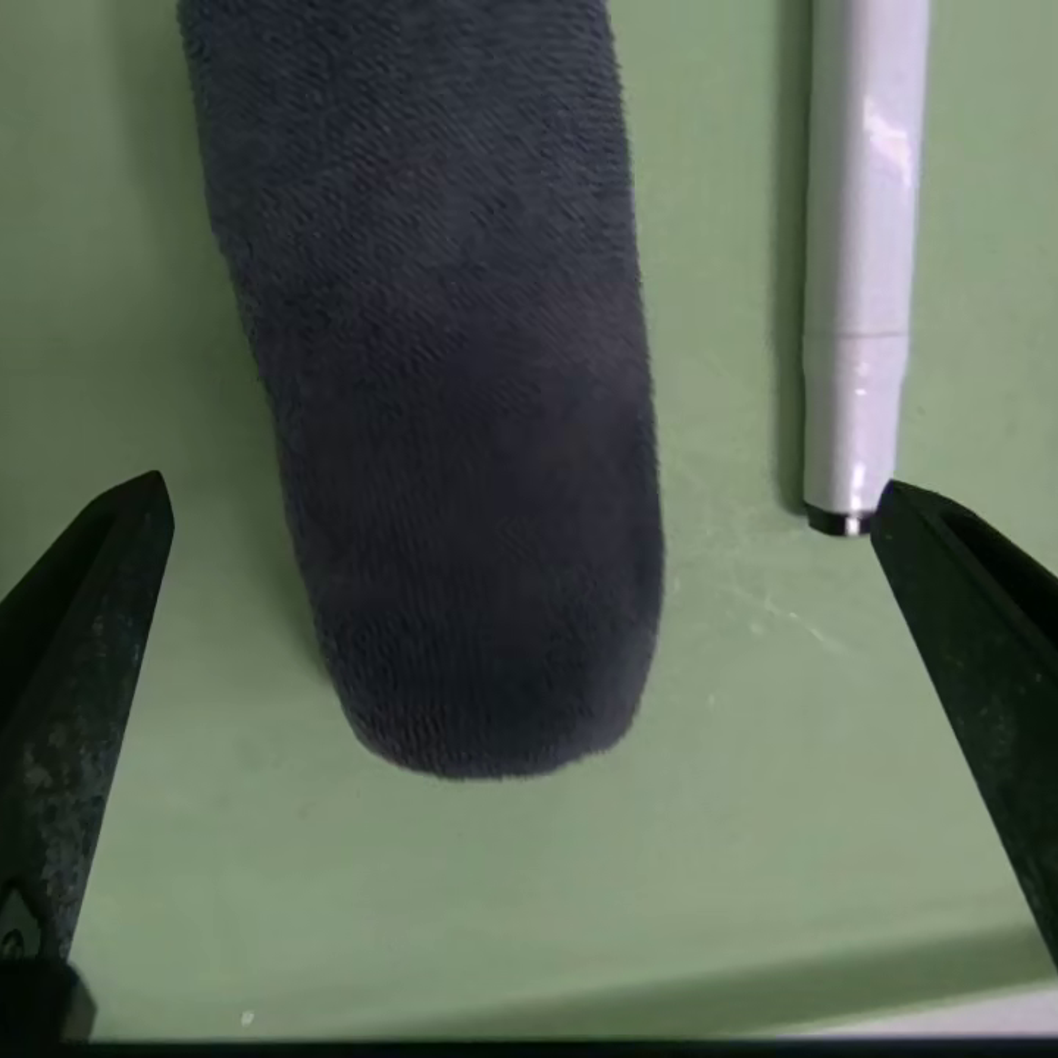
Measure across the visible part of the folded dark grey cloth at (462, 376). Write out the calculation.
Actual size ≈ 5.3 cm
Opposite edges: (268, 397), (648, 356)
Size in pixels = √((648 - 268)² + (397 - 356)²) = 382 px
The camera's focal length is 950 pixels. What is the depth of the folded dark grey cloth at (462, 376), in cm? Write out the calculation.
Depth = focal length × actual size / size in pixels = 950 × 5.3 / 382 = 13.2 cm
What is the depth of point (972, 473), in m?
0.189
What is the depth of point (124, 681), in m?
0.104
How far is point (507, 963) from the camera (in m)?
0.200
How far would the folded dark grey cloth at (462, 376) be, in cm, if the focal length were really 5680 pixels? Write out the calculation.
Depth = focal length × actual size / size in pixels = 5680 × 5.3 / 382 = 78.8 cm
